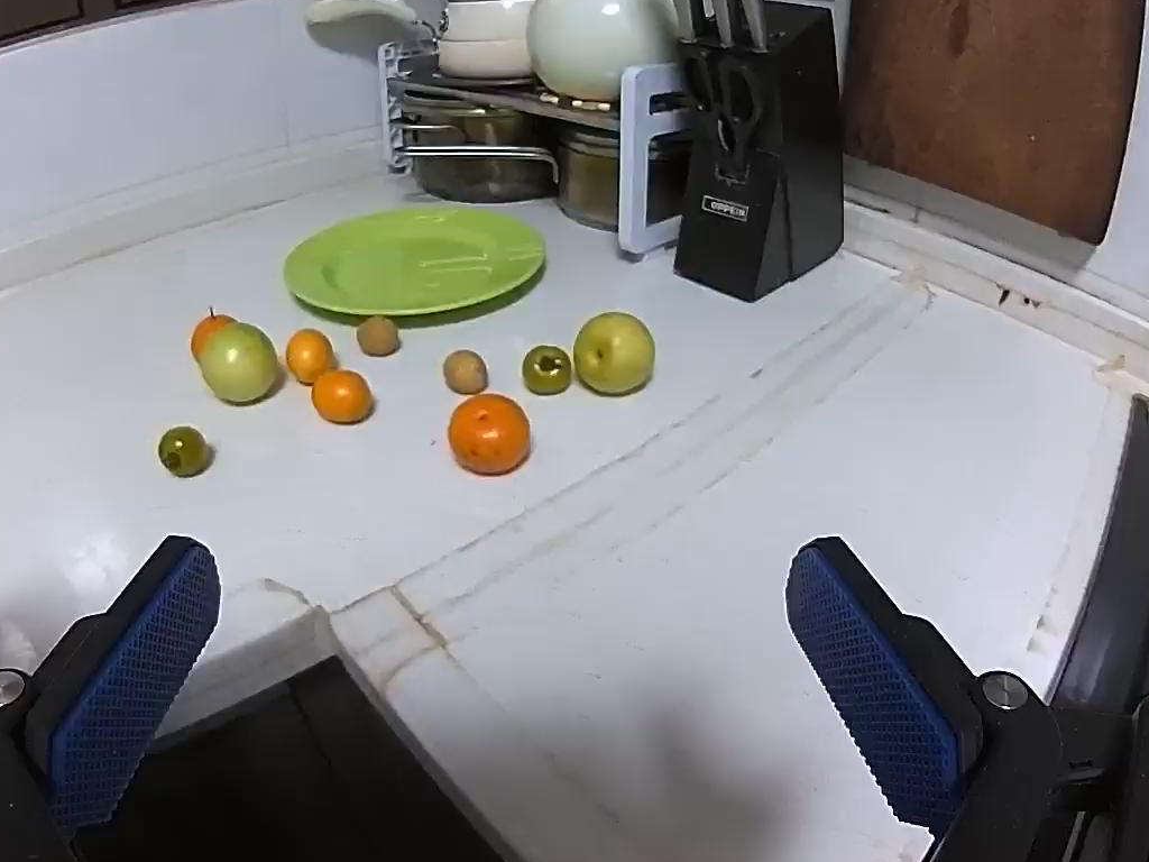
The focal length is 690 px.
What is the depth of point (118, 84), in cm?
62.5
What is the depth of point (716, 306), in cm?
52.3
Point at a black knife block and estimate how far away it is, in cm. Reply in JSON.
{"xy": [764, 213], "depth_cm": 49.5}
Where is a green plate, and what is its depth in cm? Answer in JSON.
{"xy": [415, 258], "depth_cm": 60.9}
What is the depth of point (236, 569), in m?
0.301
